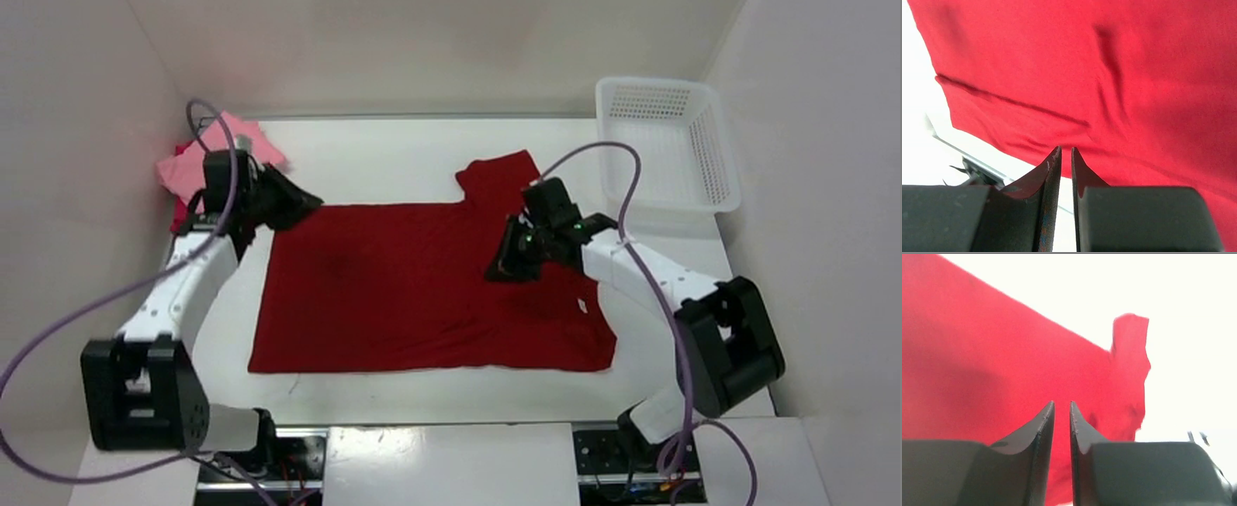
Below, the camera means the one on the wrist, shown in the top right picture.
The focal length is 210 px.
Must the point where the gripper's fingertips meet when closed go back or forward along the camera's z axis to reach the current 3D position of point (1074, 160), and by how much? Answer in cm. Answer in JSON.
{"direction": "back", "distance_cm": 3.4}

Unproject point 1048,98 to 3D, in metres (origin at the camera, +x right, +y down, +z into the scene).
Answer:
(-0.033, -0.033, 0.265)

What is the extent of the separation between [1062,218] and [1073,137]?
198 millimetres

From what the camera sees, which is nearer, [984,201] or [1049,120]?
[984,201]

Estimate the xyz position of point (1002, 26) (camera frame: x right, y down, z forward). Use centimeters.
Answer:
(-9.0, -12.2, 25.4)

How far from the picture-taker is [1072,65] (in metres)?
0.22

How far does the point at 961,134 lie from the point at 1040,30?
0.41 m

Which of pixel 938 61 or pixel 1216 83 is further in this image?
pixel 938 61

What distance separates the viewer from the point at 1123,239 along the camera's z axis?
29mm

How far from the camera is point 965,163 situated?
1.924 ft

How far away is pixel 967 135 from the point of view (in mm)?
498

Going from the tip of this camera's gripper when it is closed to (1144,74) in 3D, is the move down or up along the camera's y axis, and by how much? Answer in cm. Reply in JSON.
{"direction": "up", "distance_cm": 6.3}

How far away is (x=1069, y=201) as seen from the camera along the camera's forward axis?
0.35 metres

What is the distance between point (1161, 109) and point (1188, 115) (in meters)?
0.02

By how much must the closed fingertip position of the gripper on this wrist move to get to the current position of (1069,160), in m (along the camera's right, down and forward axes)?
(0.000, 0.030, 0.138)

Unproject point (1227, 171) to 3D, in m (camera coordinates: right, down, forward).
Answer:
(0.131, 0.040, 0.174)

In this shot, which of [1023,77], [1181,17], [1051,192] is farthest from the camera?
[1023,77]

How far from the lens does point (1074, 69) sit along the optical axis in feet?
0.72

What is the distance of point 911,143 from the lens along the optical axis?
0.64 metres

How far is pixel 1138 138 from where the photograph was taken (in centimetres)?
21.0

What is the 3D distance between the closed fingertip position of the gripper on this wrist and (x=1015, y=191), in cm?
7.9

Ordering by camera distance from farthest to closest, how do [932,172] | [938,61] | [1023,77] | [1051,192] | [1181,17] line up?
[932,172]
[938,61]
[1023,77]
[1181,17]
[1051,192]

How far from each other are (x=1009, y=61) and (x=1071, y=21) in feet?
0.38

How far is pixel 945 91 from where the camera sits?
444 mm

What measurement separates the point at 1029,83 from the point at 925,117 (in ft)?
1.86

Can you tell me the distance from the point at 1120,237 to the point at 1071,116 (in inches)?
8.90
